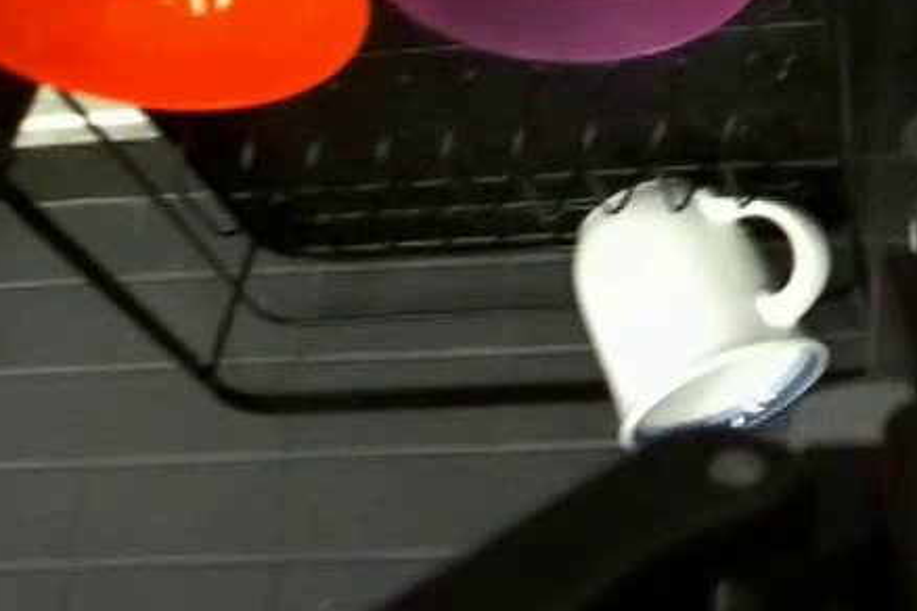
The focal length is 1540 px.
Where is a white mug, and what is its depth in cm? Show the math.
Location: (710, 356)
Edge pixels: (586, 323), (827, 281)
Apparent span = √((827 − 586)² + (323 − 281)²) = 245 px
True span ≈ 10.1 cm
Depth = focal length × true span / apparent span = 1540 × 10.1 / 245 = 63.5 cm
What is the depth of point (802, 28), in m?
0.553
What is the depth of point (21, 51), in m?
0.493
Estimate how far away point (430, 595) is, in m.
0.103
